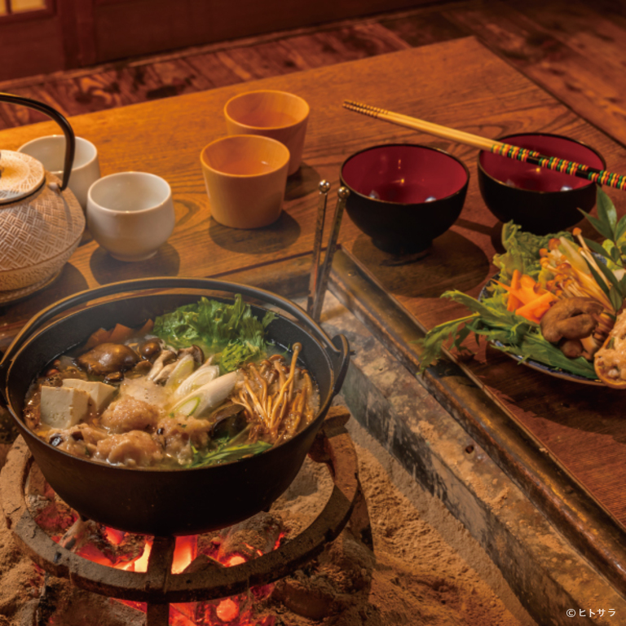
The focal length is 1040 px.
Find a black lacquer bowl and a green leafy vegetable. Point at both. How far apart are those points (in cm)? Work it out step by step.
Black lacquer bowl: pixel (404, 195), depth ≈ 104.9 cm
Green leafy vegetable: pixel (500, 335), depth ≈ 86.6 cm
Offset across the image ≈ 15.2 cm
Depth offset = 104.9 − 86.6 = 18.3 cm
Straight-line distance = √(offset across the image² + depth offset²) = √(15.2² + 18.3²) = 23.8 cm
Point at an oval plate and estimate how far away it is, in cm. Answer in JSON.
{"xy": [541, 365], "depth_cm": 84.7}
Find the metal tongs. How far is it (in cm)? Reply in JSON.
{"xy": [328, 262], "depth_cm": 94.0}
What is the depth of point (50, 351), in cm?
79.9
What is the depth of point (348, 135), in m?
1.190
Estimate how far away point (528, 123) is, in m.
1.210
